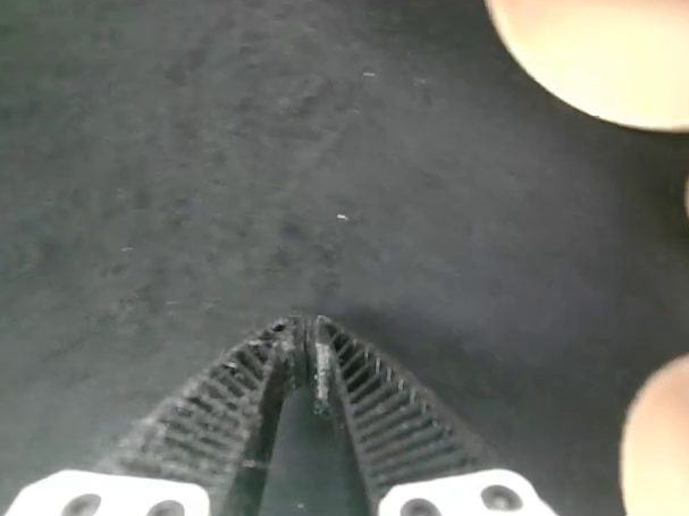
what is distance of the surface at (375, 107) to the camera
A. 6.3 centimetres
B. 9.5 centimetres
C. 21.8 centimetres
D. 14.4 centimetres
D

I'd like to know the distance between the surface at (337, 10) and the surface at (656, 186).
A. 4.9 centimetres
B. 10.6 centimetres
B

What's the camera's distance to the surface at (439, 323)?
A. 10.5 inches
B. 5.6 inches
B

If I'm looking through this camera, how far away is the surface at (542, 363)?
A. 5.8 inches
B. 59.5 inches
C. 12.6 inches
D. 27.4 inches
A

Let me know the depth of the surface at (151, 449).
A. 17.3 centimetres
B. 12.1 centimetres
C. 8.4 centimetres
C

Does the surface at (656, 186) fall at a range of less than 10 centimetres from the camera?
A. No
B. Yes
A

